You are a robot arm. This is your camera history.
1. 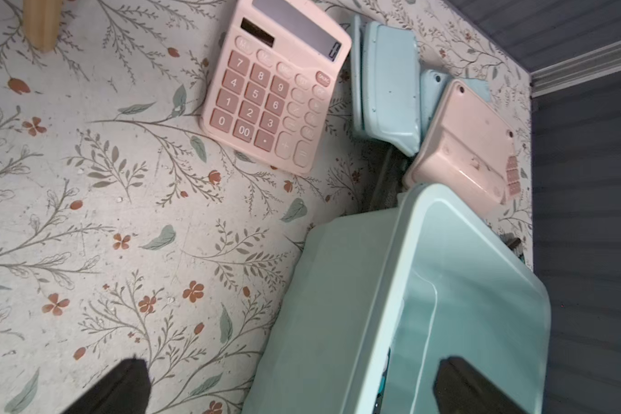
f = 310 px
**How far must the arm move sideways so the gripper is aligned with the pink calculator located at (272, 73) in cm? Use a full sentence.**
The off-center distance of the pink calculator located at (272, 73) from the gripper centerline is 1.4 cm to the left.

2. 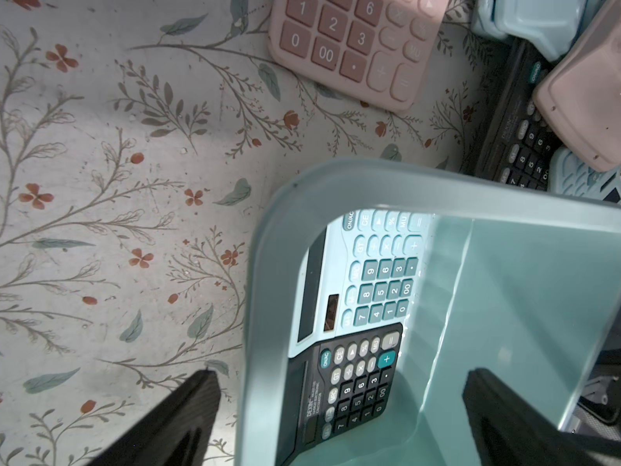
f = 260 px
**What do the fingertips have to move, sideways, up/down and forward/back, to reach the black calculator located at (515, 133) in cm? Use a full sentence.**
In the tool frame, the black calculator located at (515, 133) is offset from the fingertips by 16.9 cm to the right, 5.5 cm up and 20.0 cm forward.

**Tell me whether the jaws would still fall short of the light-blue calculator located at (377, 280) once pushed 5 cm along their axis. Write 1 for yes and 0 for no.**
1

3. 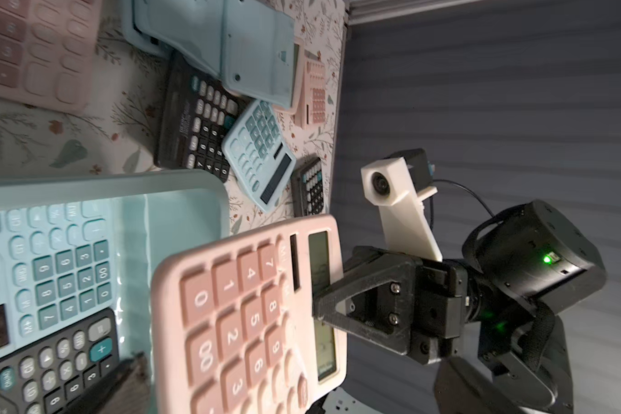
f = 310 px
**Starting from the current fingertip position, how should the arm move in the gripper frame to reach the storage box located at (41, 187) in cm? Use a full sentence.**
My fingers reach the storage box located at (41, 187) once I move 12.7 cm to the left, 2.2 cm up and 8.2 cm forward.

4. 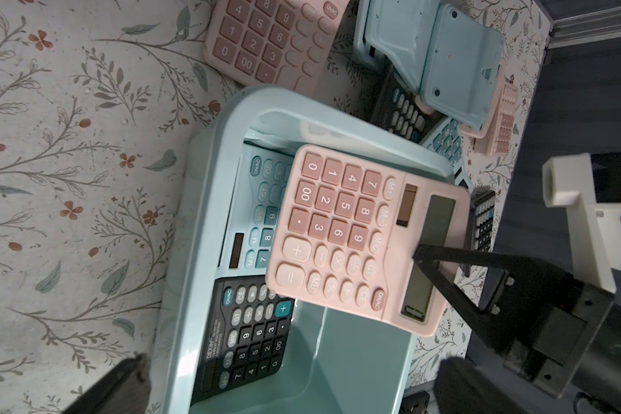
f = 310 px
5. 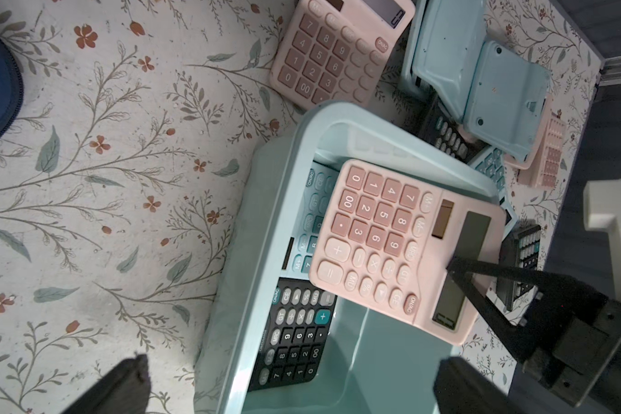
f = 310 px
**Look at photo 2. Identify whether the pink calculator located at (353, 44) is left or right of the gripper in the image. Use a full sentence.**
To bring the tool in line with the pink calculator located at (353, 44), nudge it right.

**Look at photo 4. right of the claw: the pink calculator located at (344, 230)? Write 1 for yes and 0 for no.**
1

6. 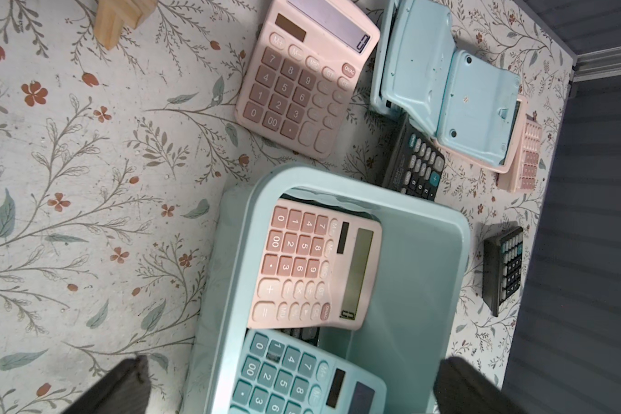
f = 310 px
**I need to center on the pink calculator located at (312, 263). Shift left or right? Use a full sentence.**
Horizontally, the pink calculator located at (312, 263) is offset from the gripper to the right.

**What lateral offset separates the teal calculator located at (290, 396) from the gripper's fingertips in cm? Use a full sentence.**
The lateral offset of the teal calculator located at (290, 396) from the gripper fingertips is 0.3 cm to the right.

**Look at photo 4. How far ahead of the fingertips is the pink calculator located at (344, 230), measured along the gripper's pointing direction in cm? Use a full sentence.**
Moving straight along its axis, the tool tip reaches the level of the pink calculator located at (344, 230) after 14.3 cm.

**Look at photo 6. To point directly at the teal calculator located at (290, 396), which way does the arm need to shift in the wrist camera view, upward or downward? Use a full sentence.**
The gripper, to aim squarely at the teal calculator located at (290, 396), must move in the image down.

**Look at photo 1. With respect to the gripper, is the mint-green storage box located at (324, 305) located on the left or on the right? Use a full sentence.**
Horizontally, the mint-green storage box located at (324, 305) is offset from the gripper to the right.

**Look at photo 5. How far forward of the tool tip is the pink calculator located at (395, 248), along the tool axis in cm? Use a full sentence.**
The forward distance from the fingertips along the tool axis to the pink calculator located at (395, 248) is 16.0 cm.

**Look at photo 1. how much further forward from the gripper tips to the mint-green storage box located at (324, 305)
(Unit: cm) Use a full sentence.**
Looking down the gripper's axis, the fingertips are behind the mint-green storage box located at (324, 305) by 10.9 cm.

